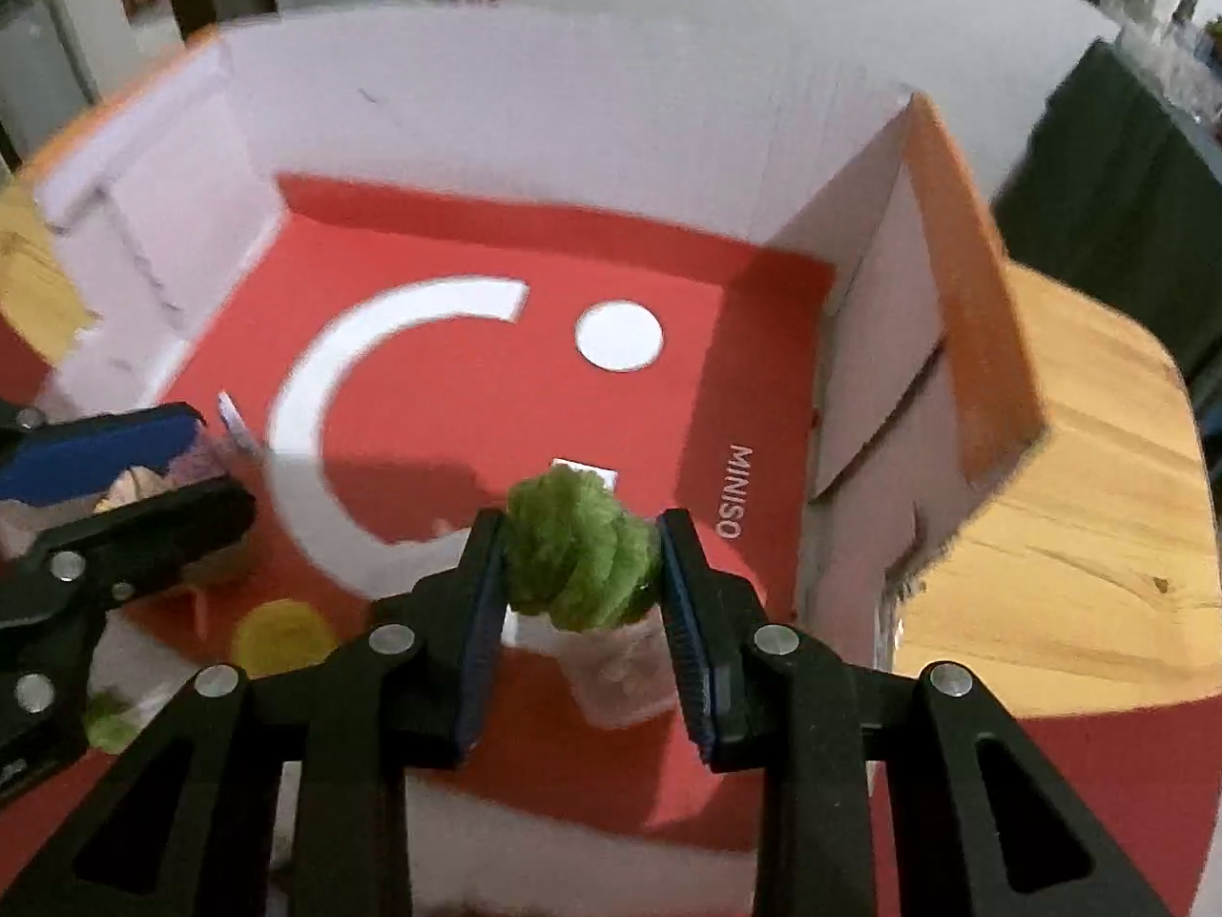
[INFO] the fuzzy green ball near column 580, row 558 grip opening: 1.1 inches
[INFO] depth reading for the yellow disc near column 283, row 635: 5.3 inches
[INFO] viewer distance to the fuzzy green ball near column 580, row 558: 3.9 inches
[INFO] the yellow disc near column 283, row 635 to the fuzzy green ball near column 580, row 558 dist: 3.8 inches
